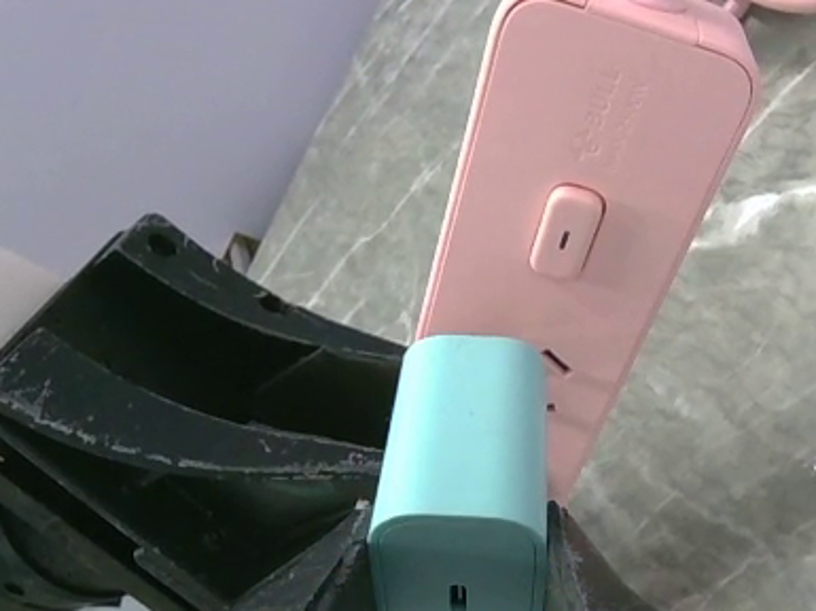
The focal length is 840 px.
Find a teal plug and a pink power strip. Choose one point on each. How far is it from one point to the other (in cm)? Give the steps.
Teal plug: pixel (458, 522), depth ≈ 12.2 cm
Pink power strip: pixel (613, 102), depth ≈ 13.5 cm
Difference across the image ≈ 7.1 cm
Depth difference = 13.5 − 12.2 = 1.3 cm
Total distance = √(difference across the image² + depth difference²) = √(7.1² + 1.3²) = 7.2 cm
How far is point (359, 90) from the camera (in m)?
0.537
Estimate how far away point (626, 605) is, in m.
0.100
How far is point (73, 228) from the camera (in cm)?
62.3
